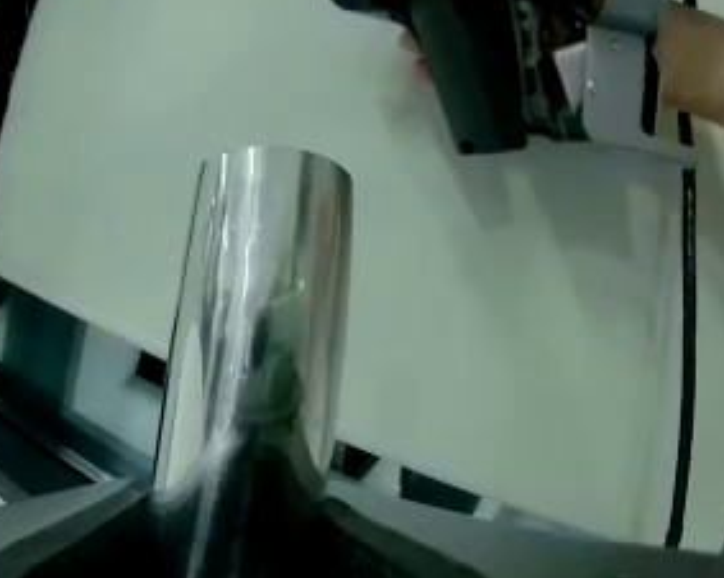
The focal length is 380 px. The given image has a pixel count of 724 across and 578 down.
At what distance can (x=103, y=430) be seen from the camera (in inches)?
19.54

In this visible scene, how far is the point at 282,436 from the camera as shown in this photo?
7.8cm

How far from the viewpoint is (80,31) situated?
0.234 metres

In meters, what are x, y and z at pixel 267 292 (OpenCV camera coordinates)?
(-0.020, 0.001, 0.080)

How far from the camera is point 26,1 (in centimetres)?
22.9

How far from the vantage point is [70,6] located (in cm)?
23.2

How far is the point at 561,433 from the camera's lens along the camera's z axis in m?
0.224

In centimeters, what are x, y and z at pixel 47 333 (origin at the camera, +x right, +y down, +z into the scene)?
(-50.8, 7.8, 49.0)

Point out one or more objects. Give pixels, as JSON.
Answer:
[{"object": "shiny chrome wand tube", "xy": [254, 336]}]

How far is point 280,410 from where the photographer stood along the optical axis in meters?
0.078

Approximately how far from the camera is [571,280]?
23.4 cm
